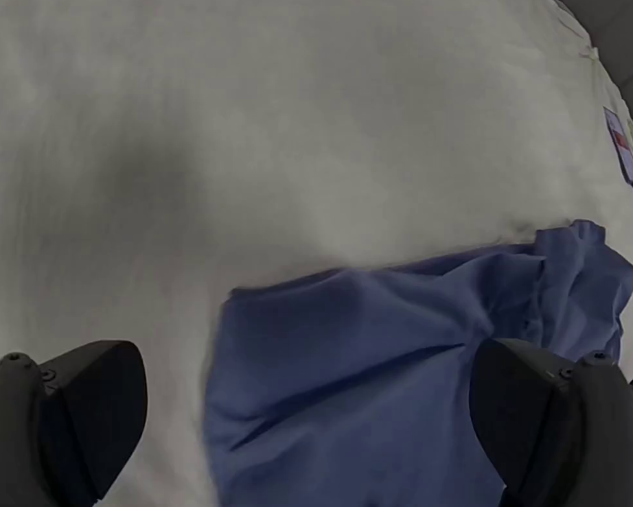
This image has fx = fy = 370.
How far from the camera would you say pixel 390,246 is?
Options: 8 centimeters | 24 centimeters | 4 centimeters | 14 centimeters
24 centimeters
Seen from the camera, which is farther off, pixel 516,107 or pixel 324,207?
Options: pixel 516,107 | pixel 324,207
pixel 516,107
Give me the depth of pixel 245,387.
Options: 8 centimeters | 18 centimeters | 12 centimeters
18 centimeters
